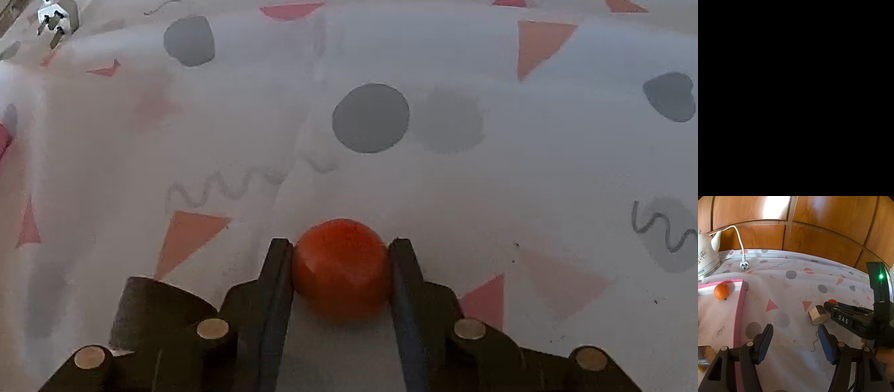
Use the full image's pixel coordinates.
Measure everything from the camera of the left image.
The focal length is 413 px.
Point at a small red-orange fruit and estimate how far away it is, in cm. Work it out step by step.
Pixel: (343, 269)
Endpoints: (293, 274), (387, 267)
Apparent size = √((387 - 293)² + (274 - 267)²) = 94 px
Physical size ≈ 2.6 cm
Depth = focal length × physical size / apparent size = 413 × 2.6 / 94 = 11.4 cm
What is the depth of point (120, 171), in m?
0.164
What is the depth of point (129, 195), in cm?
15.6
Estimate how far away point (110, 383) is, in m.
0.061
